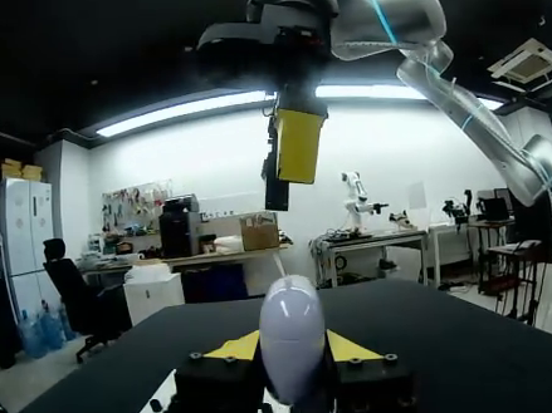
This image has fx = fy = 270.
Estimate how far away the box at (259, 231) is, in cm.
257.2
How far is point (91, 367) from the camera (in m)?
0.290
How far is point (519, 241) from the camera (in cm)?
82.7
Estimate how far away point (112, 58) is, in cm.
210.6
